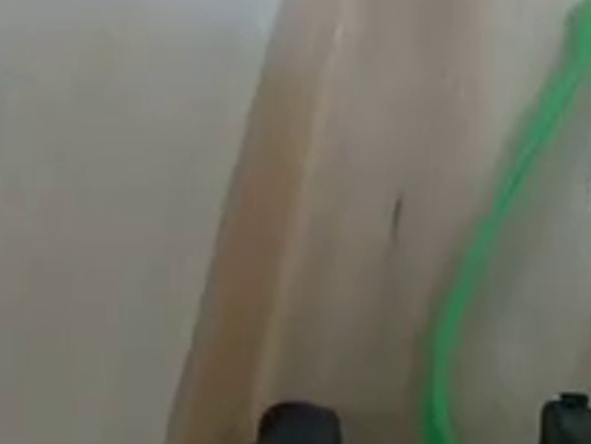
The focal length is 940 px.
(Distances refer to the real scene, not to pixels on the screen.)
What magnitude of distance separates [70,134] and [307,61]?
0.02 meters

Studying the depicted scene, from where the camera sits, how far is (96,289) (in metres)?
0.10

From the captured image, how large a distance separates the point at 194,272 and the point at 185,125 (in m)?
0.01

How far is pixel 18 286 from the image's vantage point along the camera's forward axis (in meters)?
0.09

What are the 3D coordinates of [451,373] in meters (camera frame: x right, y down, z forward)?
(0.017, 0.017, 0.102)

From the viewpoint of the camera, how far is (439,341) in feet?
0.33

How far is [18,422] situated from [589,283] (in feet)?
0.21

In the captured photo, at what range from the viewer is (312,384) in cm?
10.0

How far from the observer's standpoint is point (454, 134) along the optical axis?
98 millimetres

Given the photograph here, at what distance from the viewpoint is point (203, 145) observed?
94 millimetres

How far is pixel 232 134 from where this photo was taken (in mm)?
94

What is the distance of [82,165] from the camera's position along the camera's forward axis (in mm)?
93

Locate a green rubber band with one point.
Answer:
(583,243)

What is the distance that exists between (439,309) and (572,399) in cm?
1.9

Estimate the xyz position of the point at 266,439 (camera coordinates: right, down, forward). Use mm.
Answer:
(-3, 22, 94)
